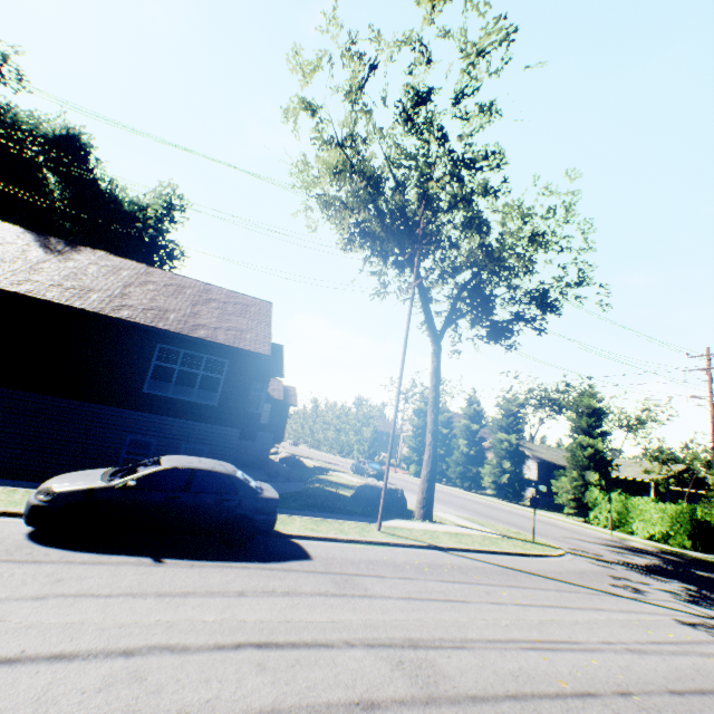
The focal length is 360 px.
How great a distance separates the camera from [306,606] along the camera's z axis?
228 inches

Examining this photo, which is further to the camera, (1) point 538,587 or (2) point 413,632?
(1) point 538,587

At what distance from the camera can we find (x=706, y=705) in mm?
4965

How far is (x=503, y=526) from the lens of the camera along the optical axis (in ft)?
58.4

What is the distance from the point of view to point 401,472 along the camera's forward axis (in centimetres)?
5338

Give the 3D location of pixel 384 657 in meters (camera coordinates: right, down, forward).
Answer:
(0.36, 3.99, 4.73)

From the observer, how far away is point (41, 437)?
13.0 meters

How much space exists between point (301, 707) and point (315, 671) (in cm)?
64

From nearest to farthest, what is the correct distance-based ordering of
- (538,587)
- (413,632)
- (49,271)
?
1. (413,632)
2. (538,587)
3. (49,271)

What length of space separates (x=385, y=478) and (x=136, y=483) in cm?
751

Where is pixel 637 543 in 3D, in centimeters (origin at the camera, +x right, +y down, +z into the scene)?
(1582, 1053, 2012)

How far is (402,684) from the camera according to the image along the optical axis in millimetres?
4246

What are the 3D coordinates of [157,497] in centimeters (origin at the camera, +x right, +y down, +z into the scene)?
(-415, 292, 744)

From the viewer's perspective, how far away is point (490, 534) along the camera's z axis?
48.2 ft

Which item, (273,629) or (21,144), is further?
(21,144)

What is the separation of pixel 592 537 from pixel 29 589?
81.2 feet

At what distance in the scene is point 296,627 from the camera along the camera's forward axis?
5.10m

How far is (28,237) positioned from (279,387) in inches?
932

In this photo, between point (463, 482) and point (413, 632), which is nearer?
point (413, 632)

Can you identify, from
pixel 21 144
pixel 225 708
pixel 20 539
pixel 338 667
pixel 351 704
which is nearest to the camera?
pixel 225 708

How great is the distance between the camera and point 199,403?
15.2 meters

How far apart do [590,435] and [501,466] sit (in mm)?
9222

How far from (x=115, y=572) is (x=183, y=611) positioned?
1.69 meters
